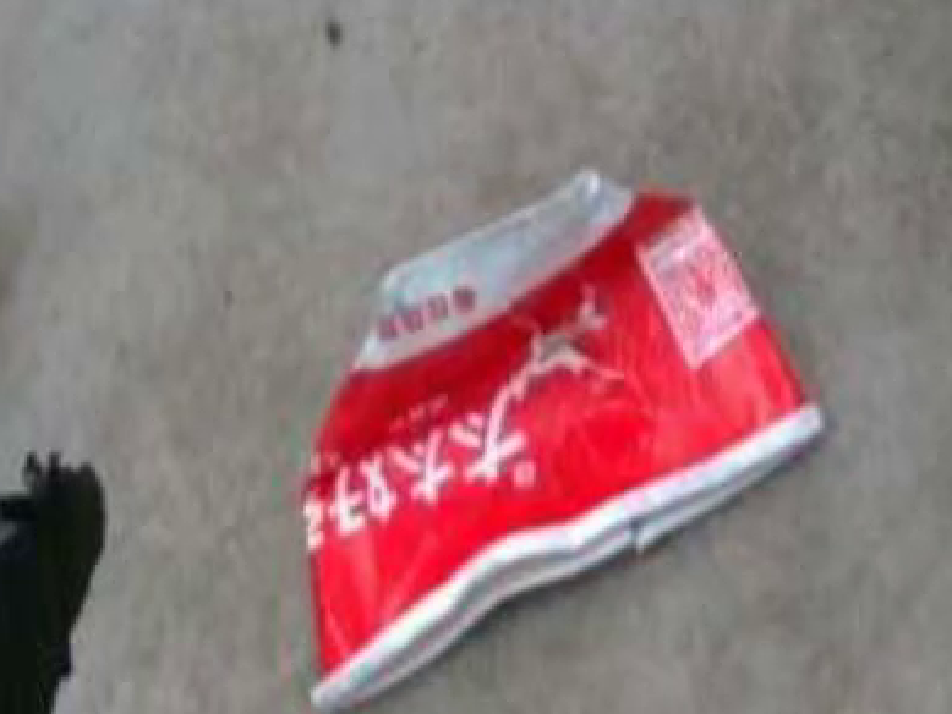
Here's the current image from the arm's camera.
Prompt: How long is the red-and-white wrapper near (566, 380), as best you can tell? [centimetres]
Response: 15.3 cm

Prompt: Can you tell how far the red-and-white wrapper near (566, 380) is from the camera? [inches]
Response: 15.2 in

